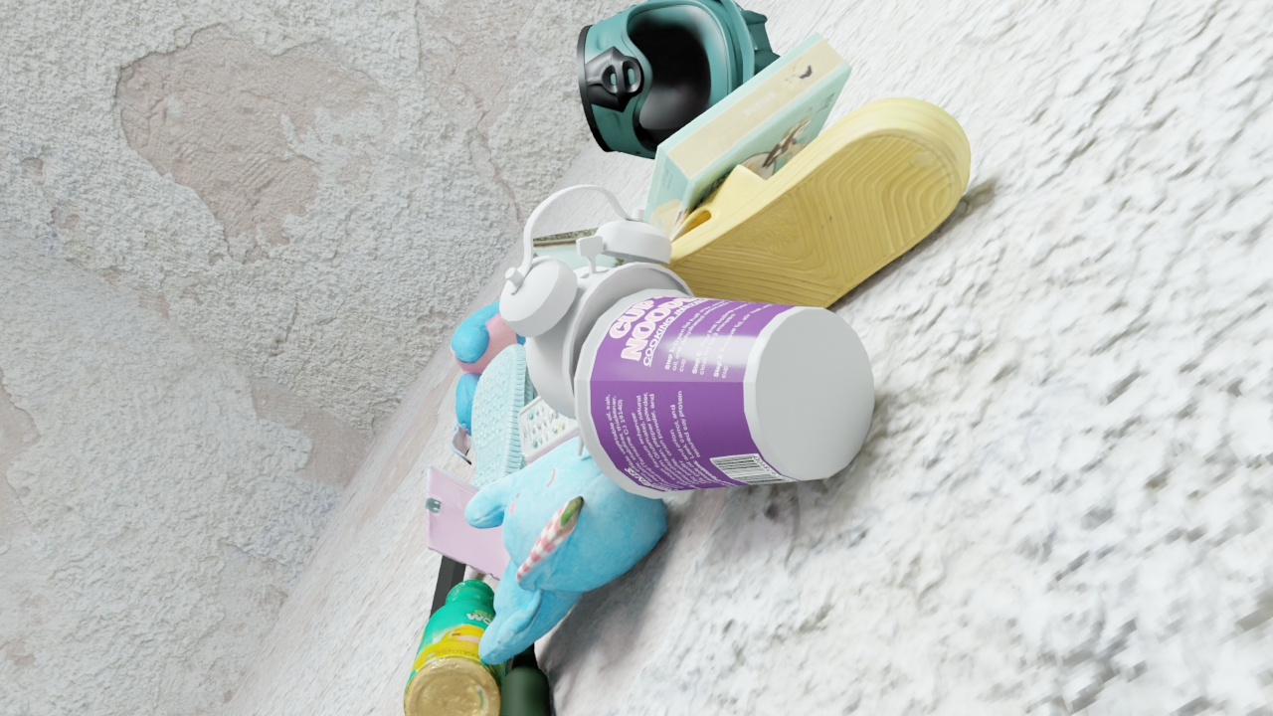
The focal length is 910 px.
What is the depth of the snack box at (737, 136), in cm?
67.7
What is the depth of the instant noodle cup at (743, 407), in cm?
48.4
